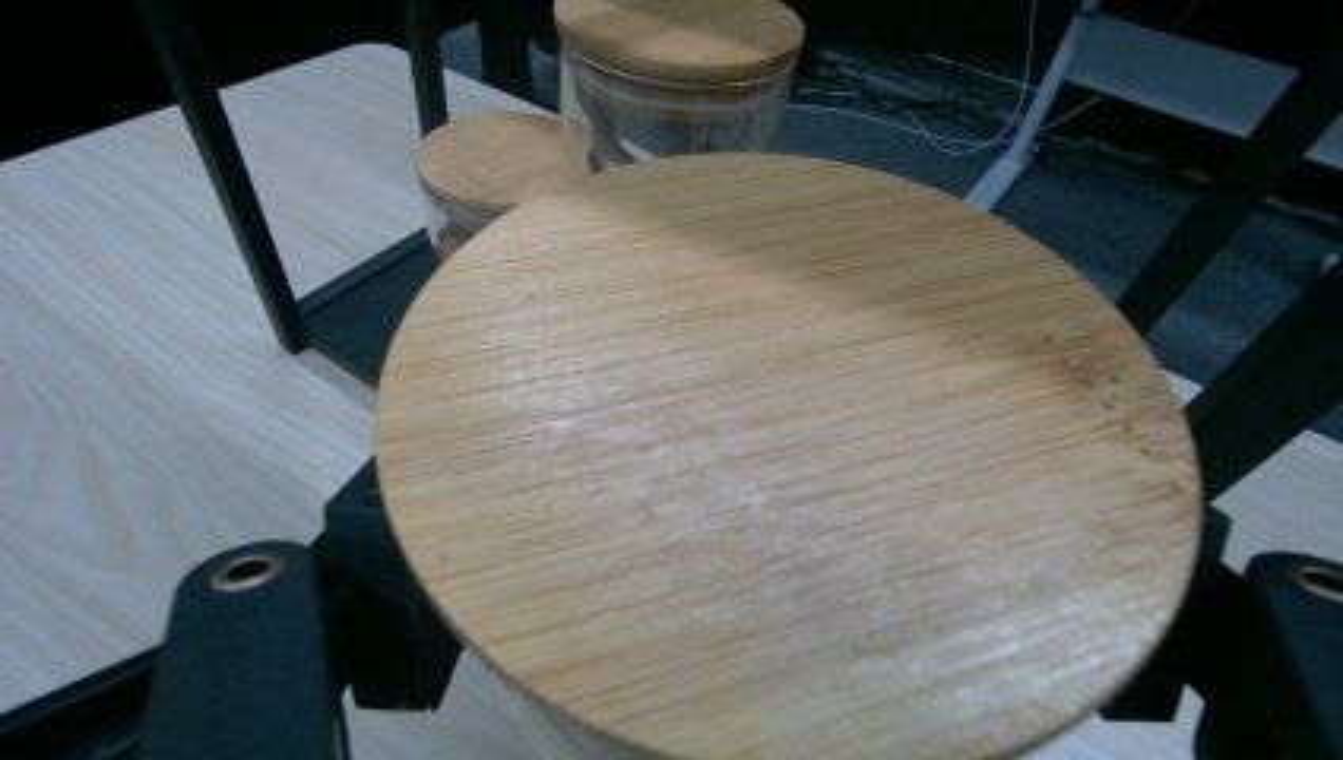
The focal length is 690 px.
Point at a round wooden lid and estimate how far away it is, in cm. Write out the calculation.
Pixel: (787, 441)
Endpoints: (378, 457), (1195, 457)
Size in pixels = 1195 - 378 = 817 px
Actual size: about 7.9 cm
Distance from the camera = focal length * actual size / size in pixels = 690 * 7.9 / 817 = 6.7 cm
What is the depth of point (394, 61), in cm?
52.8
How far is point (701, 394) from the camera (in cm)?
7.0
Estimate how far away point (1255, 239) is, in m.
1.677
